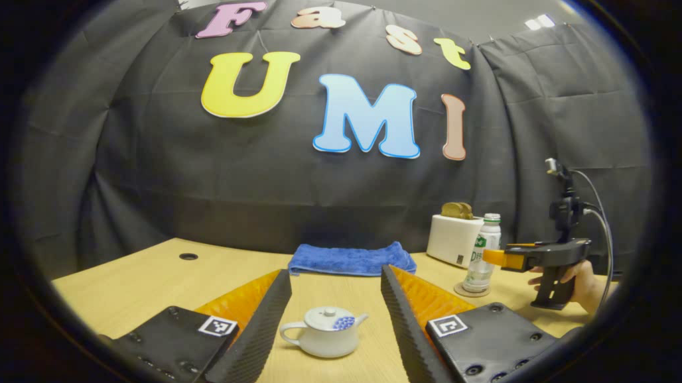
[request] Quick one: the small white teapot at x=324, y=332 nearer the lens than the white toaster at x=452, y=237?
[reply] yes
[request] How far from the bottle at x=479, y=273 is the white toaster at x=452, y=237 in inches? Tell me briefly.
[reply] Estimated: 9.4 inches.
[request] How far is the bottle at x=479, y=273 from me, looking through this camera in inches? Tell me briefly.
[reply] Roughly 14.4 inches from the viewpoint.
